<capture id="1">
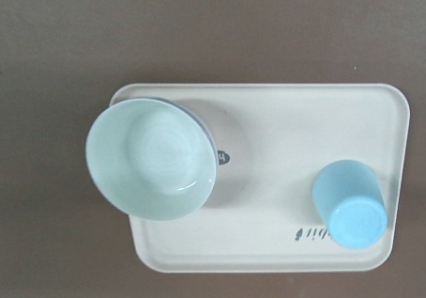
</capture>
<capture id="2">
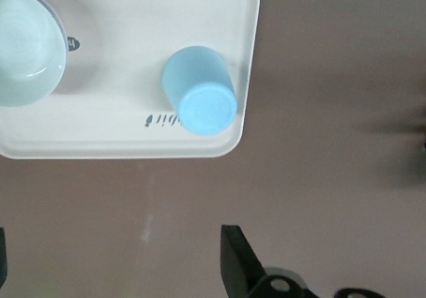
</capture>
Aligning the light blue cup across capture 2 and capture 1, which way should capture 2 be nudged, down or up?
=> down
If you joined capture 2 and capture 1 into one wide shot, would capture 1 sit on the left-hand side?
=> yes
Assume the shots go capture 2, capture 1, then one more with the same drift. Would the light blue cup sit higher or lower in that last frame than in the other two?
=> lower
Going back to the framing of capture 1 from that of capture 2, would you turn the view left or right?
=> left
